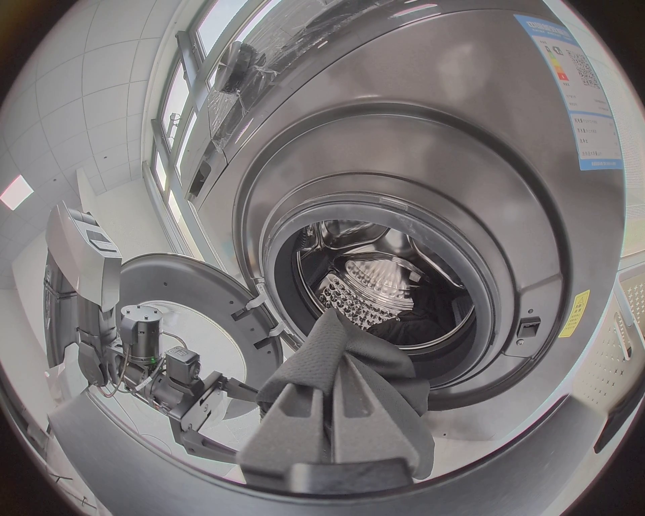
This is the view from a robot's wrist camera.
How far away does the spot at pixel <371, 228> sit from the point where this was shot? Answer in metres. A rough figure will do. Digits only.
0.45
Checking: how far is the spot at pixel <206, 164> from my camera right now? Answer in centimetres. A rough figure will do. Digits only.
21
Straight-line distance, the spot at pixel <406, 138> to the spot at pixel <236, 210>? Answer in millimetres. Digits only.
227
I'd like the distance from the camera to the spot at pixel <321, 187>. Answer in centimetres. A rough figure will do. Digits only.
15
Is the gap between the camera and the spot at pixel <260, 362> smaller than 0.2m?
No
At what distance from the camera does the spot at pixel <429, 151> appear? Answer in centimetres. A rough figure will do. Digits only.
9
